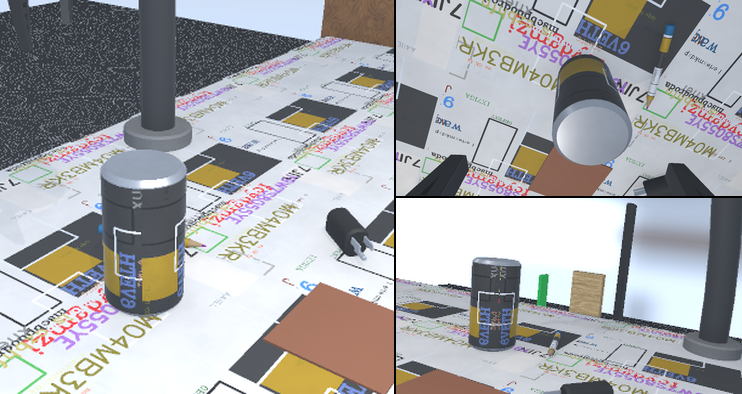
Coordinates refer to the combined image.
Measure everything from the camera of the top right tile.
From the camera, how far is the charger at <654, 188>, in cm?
Roughly 36.2 cm
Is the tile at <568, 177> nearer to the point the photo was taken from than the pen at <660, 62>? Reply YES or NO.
NO
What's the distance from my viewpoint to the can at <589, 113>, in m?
Roughly 0.187 m
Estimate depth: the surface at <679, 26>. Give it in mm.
Roughly 276 mm
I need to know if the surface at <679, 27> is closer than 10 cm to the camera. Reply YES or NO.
NO
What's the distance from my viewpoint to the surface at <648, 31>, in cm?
Roughly 27.9 cm
